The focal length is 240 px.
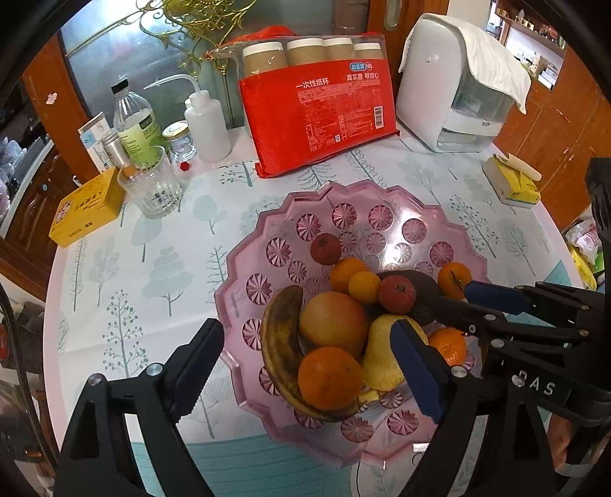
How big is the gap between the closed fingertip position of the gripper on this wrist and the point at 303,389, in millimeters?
48

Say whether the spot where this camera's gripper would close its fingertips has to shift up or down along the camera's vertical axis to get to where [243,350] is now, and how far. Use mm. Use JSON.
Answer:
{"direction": "down", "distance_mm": 39}

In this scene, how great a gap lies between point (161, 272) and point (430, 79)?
1.762 feet

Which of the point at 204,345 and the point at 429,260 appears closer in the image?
the point at 204,345

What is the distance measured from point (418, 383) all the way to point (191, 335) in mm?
235

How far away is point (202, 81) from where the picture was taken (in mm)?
344

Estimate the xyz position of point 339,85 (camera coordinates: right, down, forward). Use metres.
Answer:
(0.052, -0.252, 0.270)

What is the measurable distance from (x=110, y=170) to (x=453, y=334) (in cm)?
57.0

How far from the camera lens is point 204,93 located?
26.7 centimetres

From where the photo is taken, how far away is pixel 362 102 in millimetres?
306

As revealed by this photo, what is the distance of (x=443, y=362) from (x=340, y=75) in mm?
359

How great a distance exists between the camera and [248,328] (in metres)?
0.191

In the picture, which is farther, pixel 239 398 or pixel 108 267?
pixel 108 267

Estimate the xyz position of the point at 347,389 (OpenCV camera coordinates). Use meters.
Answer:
(0.028, 0.085, 0.135)

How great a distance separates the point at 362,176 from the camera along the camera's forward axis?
0.349 meters

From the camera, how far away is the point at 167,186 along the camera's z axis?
28.7 centimetres

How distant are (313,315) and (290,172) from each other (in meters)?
0.248

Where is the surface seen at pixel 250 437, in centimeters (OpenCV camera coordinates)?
(-5.4, 18.1, 18.3)

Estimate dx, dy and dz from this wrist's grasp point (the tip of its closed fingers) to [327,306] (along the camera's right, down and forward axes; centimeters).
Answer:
(1.9, 0.3, 5.3)

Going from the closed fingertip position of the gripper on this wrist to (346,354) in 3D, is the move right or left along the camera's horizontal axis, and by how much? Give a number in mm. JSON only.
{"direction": "right", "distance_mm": 29}

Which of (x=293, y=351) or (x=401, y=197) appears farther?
(x=401, y=197)

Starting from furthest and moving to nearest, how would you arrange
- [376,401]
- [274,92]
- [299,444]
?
[274,92], [376,401], [299,444]

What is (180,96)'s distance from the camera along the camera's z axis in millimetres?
318

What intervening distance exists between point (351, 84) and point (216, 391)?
43.9 centimetres

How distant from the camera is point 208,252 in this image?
282 mm

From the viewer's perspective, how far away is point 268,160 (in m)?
0.308

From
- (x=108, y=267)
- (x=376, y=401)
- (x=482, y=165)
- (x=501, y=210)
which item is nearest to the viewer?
(x=376, y=401)
